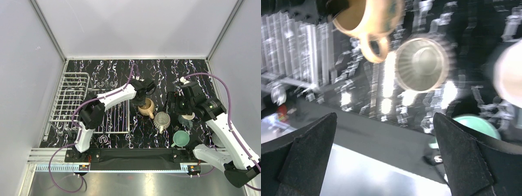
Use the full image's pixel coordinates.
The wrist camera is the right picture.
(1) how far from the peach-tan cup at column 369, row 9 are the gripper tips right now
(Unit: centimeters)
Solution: Approximately 14.2 centimeters.
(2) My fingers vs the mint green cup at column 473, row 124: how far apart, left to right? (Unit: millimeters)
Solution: Right: 149 millimeters.
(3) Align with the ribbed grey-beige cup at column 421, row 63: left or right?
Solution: Right.
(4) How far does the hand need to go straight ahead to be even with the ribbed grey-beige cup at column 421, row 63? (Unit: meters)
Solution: Approximately 0.183 meters.
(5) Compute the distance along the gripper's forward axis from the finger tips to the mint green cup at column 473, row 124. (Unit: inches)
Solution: Approximately 2.4 inches.
